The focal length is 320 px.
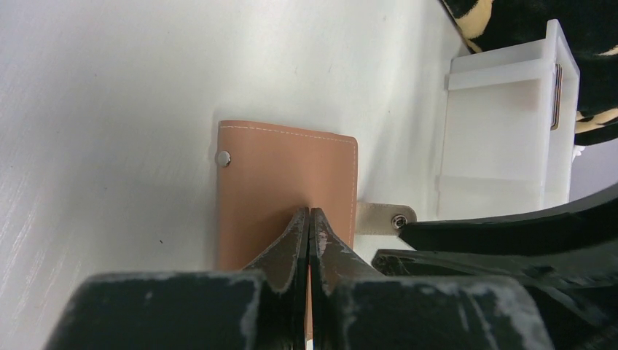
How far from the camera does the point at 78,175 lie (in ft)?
0.334

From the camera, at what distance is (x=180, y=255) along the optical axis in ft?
0.415

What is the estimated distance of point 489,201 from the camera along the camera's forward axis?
0.245 m

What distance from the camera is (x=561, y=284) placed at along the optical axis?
0.105 meters

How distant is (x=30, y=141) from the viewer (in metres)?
0.093

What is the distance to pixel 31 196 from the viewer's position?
0.310 ft

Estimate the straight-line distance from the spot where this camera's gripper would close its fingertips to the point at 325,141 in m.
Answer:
0.037

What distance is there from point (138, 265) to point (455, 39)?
11.98 inches

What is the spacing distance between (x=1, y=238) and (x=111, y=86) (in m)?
0.055

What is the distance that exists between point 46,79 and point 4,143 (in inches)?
0.87

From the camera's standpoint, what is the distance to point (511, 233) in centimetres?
15.6

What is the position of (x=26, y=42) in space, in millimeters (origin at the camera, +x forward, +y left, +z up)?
(92, 84, 39)

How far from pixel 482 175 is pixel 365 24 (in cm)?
15.1

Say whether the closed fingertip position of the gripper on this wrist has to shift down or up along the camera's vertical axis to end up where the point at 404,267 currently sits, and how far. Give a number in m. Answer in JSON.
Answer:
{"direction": "down", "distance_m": 0.028}

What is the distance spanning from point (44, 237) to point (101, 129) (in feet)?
0.124

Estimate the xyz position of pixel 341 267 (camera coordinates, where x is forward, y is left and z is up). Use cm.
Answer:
(7.9, -0.7, -2.3)

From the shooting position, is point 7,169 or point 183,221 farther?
point 183,221

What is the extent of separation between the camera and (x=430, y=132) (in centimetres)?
26.4

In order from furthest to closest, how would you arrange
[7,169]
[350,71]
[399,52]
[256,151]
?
[399,52], [350,71], [256,151], [7,169]

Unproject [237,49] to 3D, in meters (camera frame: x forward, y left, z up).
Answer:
(0.138, 0.034, 0.056)

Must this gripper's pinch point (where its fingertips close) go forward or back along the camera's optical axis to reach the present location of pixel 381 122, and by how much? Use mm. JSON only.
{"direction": "forward", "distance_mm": 66}

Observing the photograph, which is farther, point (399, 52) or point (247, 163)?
point (399, 52)

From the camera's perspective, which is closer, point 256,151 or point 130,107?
point 130,107

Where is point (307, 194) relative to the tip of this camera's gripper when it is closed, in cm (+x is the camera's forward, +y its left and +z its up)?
(0.2, 0.1, 1.0)

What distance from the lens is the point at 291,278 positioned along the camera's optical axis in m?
0.071

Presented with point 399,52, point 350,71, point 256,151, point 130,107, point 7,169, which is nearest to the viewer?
point 7,169

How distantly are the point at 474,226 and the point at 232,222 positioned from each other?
12.6 cm
